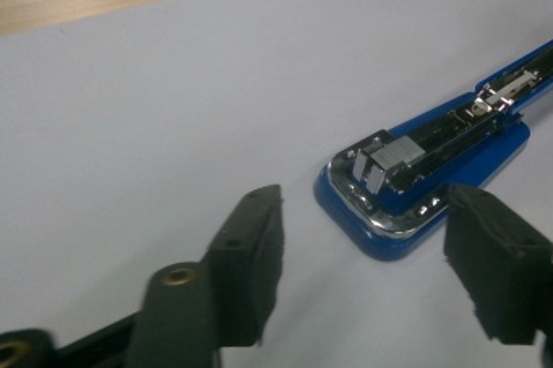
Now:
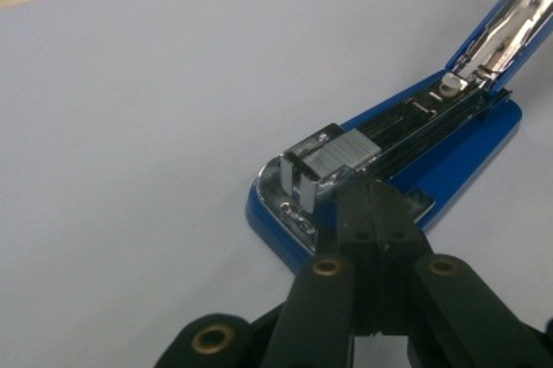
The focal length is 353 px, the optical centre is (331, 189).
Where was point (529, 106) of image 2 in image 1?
[536, 126]
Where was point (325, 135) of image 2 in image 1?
[378, 138]
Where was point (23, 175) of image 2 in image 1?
[140, 148]
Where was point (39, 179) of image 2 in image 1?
[153, 152]
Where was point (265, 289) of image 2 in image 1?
[330, 248]
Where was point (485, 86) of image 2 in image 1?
[504, 109]
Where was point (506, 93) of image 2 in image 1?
[519, 116]
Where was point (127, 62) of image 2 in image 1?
[209, 61]
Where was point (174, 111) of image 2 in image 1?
[251, 106]
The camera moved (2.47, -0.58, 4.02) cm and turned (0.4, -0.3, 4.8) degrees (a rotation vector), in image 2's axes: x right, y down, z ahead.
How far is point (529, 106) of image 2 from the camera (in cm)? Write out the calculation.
In image 1: (536, 126)
Lens distortion: small
Corrected for the turn = (536, 126) rotated by (-0.4, 0.3, -4.8) degrees = (532, 111)
Disparity in y = 111 - 106 = 5 px, too small to triangulate
Estimated depth ~ 18.9 cm
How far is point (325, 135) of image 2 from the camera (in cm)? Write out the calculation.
In image 1: (378, 138)
Lens distortion: small
Corrected for the turn = (378, 138) rotated by (-0.4, 0.3, -4.8) degrees = (376, 137)
Disparity in x = 376 - 325 = 51 px
Pixels from centre = 376 - 331 = 45 px
Depth = (focal length * move right - pixels from centre * move ahead) / disparity = (353 * 2.47 - 45 * 4.02) / 51 = (871.91 - 180.9) / 51 = 691.01 / 51 = 13.5 cm
